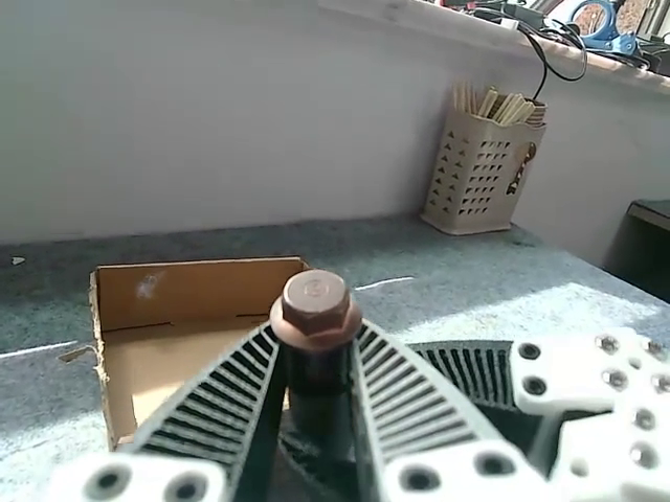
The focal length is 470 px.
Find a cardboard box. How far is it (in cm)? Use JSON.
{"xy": [165, 318], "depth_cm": 35.1}
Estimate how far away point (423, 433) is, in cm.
8.0
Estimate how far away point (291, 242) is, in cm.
52.7
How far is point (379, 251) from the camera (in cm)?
54.9
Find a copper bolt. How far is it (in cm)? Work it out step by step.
Position in the image: (315, 316)
Endpoints: (275, 334), (348, 293)
Size in the image = √((348 − 275)² + (334 − 293)²) = 84 px
True size ≈ 2.0 cm
Depth = focal length × true size / size in the image = 470 × 2.0 / 84 = 11.2 cm
